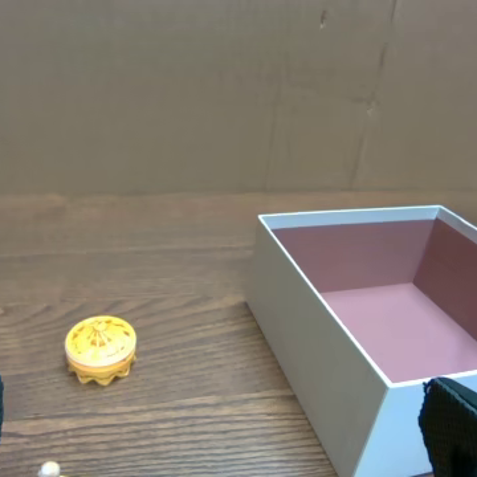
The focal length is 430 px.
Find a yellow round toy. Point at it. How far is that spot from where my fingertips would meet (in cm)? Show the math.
Where the fingertips would meet: at (210, 392), depth ≈ 9.5 cm
Yellow round toy: at (102, 337), depth ≈ 31.8 cm
Ahead = object depth - fingertip depth = 31.8 - 9.5 = 22.3 cm
Right of the fingertips ≈ -8.2 cm
Down from the fingertips ≈ 3.8 cm
Distance = √(ahead² + right² + down²) = √(22.3² + (-8.2)² + 3.8²) = 24.1 cm
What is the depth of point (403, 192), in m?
0.691
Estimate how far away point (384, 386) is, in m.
0.211
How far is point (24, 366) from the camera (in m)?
0.321
